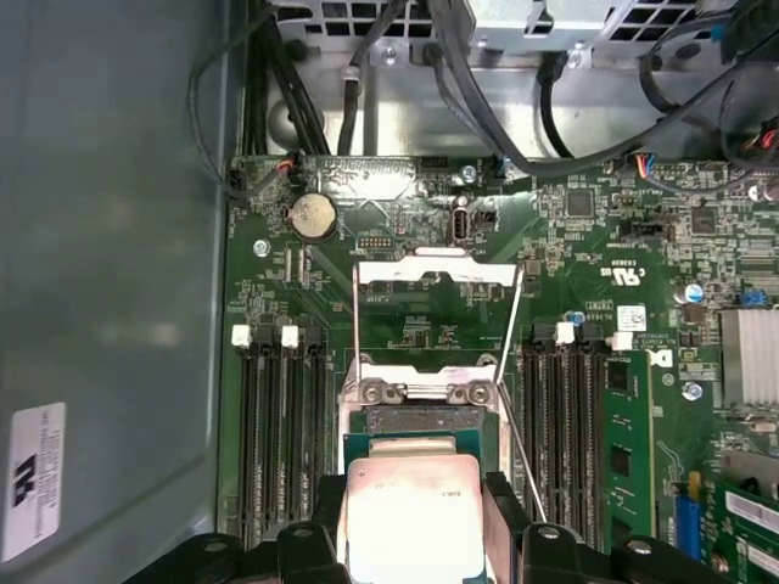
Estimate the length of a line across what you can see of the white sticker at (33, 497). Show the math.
Physical span ~ 3.0 cm
Edge pixels: (29, 548), (41, 407)
Span in the image = sqrt((41 - 29)**2 + (548 - 407)**2) = 142 px
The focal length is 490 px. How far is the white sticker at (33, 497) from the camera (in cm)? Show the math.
Depth = focal length * physical span / span in the image = 490 * 3.0 / 142 = 10.4 cm
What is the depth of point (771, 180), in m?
0.224
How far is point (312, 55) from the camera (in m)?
0.247
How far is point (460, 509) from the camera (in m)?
0.148
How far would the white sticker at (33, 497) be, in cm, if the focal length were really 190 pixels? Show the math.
Depth = focal length * physical span / span in the image = 190 * 3.0 / 142 = 4.0 cm
